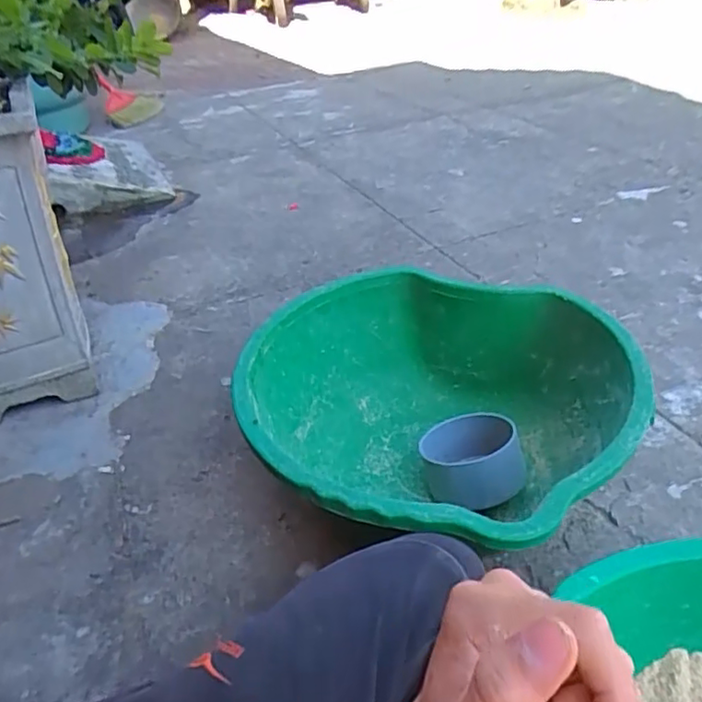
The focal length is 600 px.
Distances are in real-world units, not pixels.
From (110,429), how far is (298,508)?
0.364m

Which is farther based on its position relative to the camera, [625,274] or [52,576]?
[625,274]

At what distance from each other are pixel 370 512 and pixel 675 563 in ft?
0.809

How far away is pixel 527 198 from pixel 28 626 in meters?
1.339

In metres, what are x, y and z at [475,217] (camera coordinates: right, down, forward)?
(0.307, -0.328, 1.483)

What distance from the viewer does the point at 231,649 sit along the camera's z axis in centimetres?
42.0

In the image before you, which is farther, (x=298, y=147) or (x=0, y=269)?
(x=298, y=147)

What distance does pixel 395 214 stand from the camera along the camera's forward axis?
1.555 meters

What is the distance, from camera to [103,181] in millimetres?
1753

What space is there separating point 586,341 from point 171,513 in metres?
0.591

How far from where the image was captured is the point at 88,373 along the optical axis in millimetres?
989

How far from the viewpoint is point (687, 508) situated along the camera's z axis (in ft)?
2.442

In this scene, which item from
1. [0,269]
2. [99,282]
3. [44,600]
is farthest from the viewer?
[99,282]

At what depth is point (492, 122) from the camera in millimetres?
2172

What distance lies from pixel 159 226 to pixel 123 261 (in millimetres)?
234

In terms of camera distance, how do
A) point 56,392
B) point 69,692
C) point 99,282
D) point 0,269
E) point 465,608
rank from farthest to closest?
point 99,282 → point 56,392 → point 0,269 → point 69,692 → point 465,608

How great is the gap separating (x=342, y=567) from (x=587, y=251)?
1.051 m

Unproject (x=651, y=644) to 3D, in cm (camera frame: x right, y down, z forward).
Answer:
(25.3, 24.7, 50.8)

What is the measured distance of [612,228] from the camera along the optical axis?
1.387m

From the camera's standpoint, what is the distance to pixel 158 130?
258.3cm

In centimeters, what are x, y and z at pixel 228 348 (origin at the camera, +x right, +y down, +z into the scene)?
(-22.7, -0.4, 111.3)

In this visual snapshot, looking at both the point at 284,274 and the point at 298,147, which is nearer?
the point at 284,274

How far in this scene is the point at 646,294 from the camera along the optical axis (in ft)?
3.768
